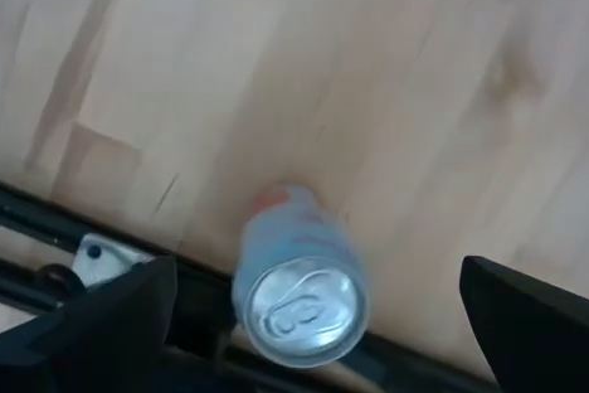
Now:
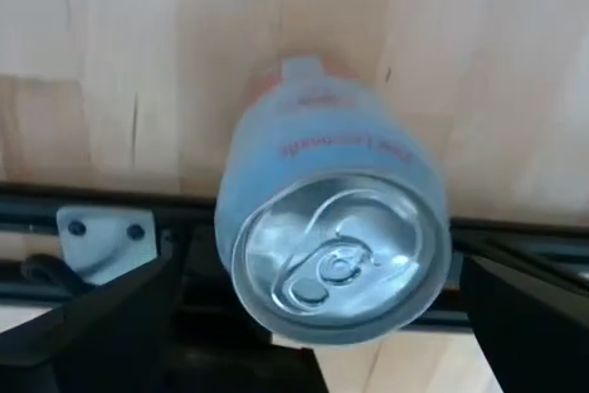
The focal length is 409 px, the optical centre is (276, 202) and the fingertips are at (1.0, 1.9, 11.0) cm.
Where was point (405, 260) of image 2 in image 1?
[343, 319]
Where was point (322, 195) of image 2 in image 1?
[309, 269]
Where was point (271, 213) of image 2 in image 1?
[278, 271]
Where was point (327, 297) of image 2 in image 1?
[293, 330]
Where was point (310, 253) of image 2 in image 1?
[292, 300]
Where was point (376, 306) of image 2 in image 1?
[318, 346]
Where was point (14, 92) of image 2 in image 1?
[92, 142]
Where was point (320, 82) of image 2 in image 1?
[314, 208]
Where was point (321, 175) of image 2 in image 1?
[314, 258]
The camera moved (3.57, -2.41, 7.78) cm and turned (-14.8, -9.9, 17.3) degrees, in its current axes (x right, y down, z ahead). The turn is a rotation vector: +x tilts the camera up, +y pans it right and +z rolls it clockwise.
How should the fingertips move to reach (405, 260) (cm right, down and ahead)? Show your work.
In image 1: (343, 319)
Lens distortion: small
With the camera's turn undone = (343, 319) rotated by (14.8, 9.9, -17.3) degrees = (431, 178)
Disparity in y = 178 - 260 = -82 px
Pixels from centre = 178 - 202 = -24 px
Depth = (focal length * move down - pixels from centre * move ahead) / disparity = (409 * (-2.41) - (-24) * 7.78) / (-82) = (-985.69 - (-186.72)) / (-82) = -798.97 / (-82) = 9.7 cm
Right of the camera = (x - centre x) * depth / focal length = (405 - 276) * 9.7 / 409 = 3.1 cm
Down from the camera = (y - centre y) * depth / focal length = (260 - 202) * 9.7 / 409 = 1.4 cm
From the fingertips = (right, down, depth) - fingertips = (3.1, 1.4, 9.7) - (1.0, 1.9, 11.0) = (2.1, -0.5, -1.3) cm
Between the fingers? maybe
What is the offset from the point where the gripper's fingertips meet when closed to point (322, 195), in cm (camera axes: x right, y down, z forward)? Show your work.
In image 1: (309, 269)
Lens distortion: small
With the camera's turn undone = (309, 269) rotated by (14.8, 9.9, -17.3) degrees = (384, 140)
Disparity in x = 384 - 322 = 62 px
Pixels from centre = 384 - 276 = 108 px
Depth = (focal length * move right - pixels from centre * move ahead) / disparity = (409 * 3.57 - 108 * 7.78) / 62 = (1460.13 - 840.24) / 62 = 619.89 / 62 = 10.0 cm
Right of the camera = (x - centre x) * depth / focal length = (322 - 276) * 10.0 / 409 = 1.1 cm
Down from the camera = (y - centre y) * depth / focal length = (195 - 202) * 10.0 / 409 = -0.2 cm
From the fingertips = (right, down, depth) - fingertips = (1.1, -0.2, 10.0) - (1.0, 1.9, 11.0) = (0.1, -2.1, -1.0) cm
Between the fingers? no
